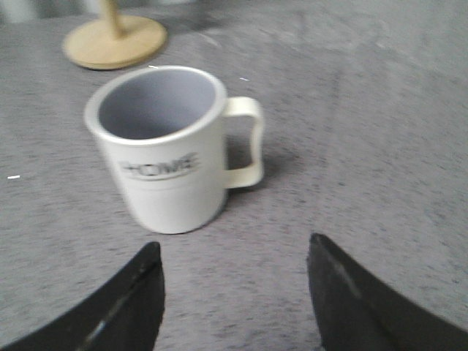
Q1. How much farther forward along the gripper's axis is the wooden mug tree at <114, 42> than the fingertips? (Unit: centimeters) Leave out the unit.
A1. 38.9

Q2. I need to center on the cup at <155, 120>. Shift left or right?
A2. left

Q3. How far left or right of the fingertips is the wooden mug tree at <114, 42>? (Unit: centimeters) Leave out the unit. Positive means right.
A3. -15.5

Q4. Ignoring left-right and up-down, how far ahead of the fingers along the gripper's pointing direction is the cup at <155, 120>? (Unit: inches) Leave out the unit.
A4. 6.6

